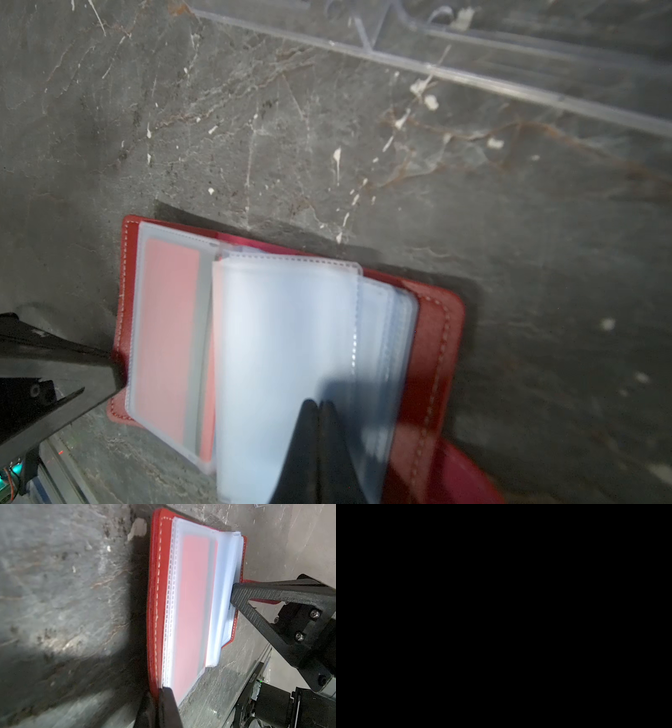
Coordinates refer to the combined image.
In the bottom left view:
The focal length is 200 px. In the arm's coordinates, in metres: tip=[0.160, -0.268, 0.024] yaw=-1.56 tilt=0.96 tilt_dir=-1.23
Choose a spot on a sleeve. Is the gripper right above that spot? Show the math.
Sleeve: pixel (192, 611)
Going straight down, the gripper lands at: (132, 692)
Error right in the picture: about 0.033 m
Error up in the picture: about 0.035 m
Picture right, in the arm's axes = (cos(yaw), sin(yaw)) = (cos(-1.56), sin(-1.56)) = (0.011, -1.000)
Picture up, in the arm's axes = (-sin(yaw), cos(yaw)) = (1.000, 0.011)
Move = error right * picture right + error up * picture up = 0.033 * (0.011, -1.000) + 0.035 * (1.000, 0.011) = (0.035, -0.033) m
Goal = tip + move = (0.160, -0.268) + (0.035, -0.033) = (0.195, -0.301) m
Length of the move = sqrt(0.035^2 + (-0.033)^2) = 0.048 m
Lined up (within 0.02 m)? 0.048 >= 0.02, so no
